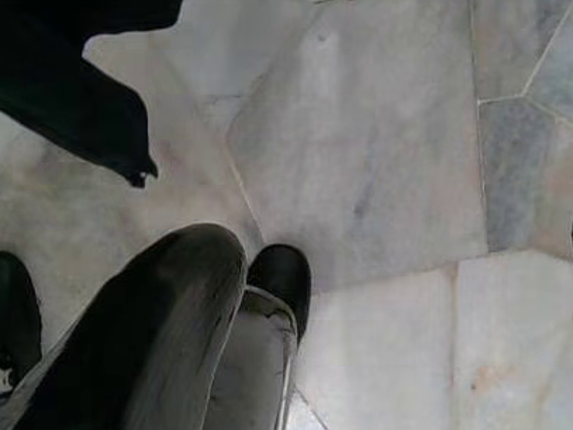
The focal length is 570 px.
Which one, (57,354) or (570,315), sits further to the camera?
(570,315)

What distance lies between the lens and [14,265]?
2.145ft

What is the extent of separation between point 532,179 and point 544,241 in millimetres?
71

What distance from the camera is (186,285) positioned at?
0.258 feet

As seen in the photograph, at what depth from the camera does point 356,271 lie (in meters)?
0.638

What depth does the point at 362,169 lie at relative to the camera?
2.109 ft

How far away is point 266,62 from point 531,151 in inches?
12.38

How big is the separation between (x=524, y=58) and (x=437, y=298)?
287mm

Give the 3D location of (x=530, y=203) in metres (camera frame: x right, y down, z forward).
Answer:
(0.274, -0.013, 0.624)

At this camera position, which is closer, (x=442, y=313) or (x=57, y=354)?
(x=57, y=354)

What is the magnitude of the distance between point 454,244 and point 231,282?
0.566m

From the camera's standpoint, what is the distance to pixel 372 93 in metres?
0.646

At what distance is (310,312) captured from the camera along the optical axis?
2.109ft

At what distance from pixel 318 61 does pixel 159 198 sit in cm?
23.7

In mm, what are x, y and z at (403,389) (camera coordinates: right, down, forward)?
(132, 197, 627)

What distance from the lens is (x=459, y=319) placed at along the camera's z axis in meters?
0.624

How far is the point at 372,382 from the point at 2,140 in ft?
1.636

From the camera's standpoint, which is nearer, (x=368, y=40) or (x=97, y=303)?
(x=97, y=303)

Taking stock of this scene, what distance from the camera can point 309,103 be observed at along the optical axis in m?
0.652

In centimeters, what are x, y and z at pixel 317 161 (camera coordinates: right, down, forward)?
(3.6, -6.0, 64.8)

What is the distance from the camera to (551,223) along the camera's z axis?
62.0 cm
